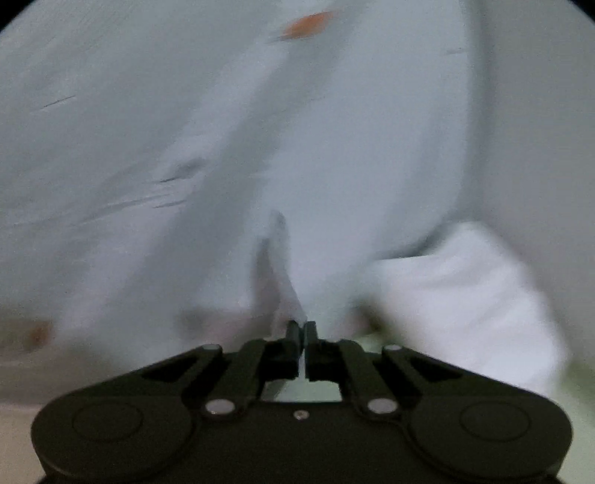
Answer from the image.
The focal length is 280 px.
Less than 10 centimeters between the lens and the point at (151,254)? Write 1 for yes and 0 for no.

0

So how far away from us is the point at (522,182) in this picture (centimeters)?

41.0 centimeters

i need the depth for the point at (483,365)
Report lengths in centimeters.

29.6 centimeters

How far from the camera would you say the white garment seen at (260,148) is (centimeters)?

29.4 centimeters

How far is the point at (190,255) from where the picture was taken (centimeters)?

31.7 centimeters

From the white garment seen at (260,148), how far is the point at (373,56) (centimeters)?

20.5 centimeters

